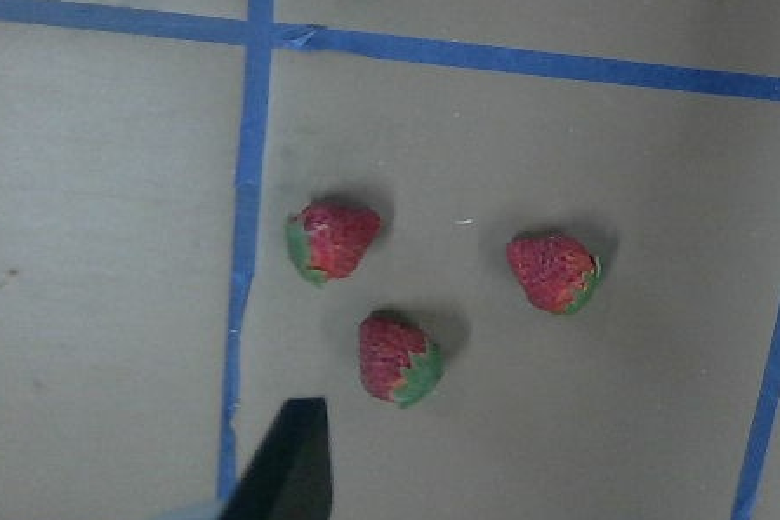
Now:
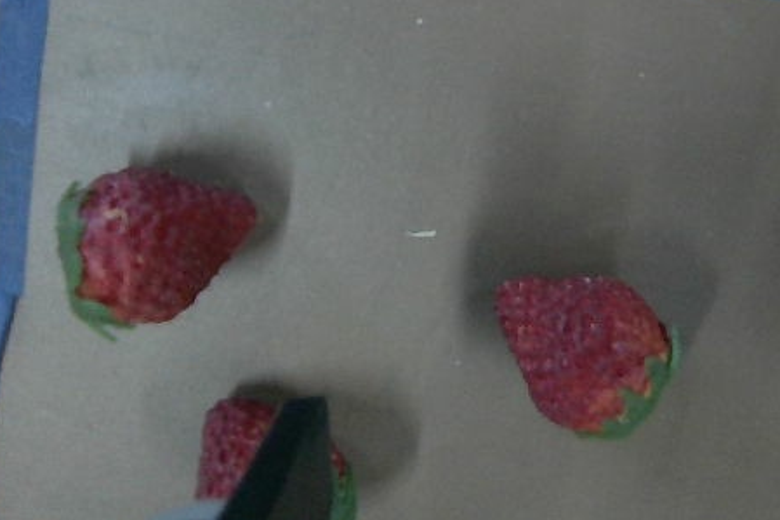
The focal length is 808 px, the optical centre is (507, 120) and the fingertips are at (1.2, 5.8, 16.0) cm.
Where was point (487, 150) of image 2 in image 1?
[495, 176]
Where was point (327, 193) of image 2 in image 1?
[414, 206]
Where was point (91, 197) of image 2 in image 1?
[307, 219]
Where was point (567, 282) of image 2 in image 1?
[541, 240]
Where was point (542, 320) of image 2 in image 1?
[530, 259]
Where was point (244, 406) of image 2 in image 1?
[378, 319]
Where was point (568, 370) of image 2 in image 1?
[545, 281]
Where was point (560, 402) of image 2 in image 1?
[542, 297]
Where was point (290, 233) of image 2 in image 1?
[397, 228]
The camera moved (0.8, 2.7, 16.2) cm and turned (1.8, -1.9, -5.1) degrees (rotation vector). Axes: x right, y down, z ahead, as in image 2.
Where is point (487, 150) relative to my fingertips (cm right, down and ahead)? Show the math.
Same point in image 1: (495, 176)
Lens distortion: small
Without the rotation = (495, 176) rotated by (-1.8, 1.9, 5.1) degrees = (516, 201)
Disparity in y = 201 - 150 = 51 px
Pixels from centre = 201 - 120 = 81 px
Depth = (focal length * move down - pixels from centre * move ahead) / disparity = (808 * 2.7 - 81 * 16.2) / 51 = (2181.6 - 1312.2) / 51 = 869.4 / 51 = 17.0 cm
Right of the camera = (x - centre x) * depth / focal length = (487 - 507) * 17.0 / 808 = -0.4 cm
Down from the camera = (y - centre y) * depth / focal length = (150 - 120) * 17.0 / 808 = 0.6 cm
From the fingertips = (right, down, depth) - fingertips = (-0.4, 0.6, 17.0) - (1.2, 5.8, 16.0) = (-1.6, -5.2, 1.0) cm
Is that point where the fingertips would close? no
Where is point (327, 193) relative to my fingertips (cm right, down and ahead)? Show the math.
Same point in image 1: (414, 206)
Lens distortion: small
Without the rotation = (414, 206) rotated by (-1.8, 1.9, 5.1) degrees = (432, 224)
Disparity in x = 432 - 327 = 105 px
Pixels from centre = 432 - 507 = -75 px
Depth = (focal length * move right - pixels from centre * move ahead) / disparity = (808 * 0.8 - (-75) * 16.2) / 105 = (646.4 - (-1215)) / 105 = 1861.4 / 105 = 17.7 cm
Right of the camera = (x - centre x) * depth / focal length = (327 - 507) * 17.7 / 808 = -3.9 cm
Down from the camera = (y - centre y) * depth / focal length = (193 - 120) * 17.7 / 808 = 1.6 cm
From the fingertips = (right, down, depth) - fingertips = (-3.9, 1.6, 17.7) - (1.2, 5.8, 16.0) = (-5.1, -4.2, 1.7) cm
Is that point where the fingertips would close? no
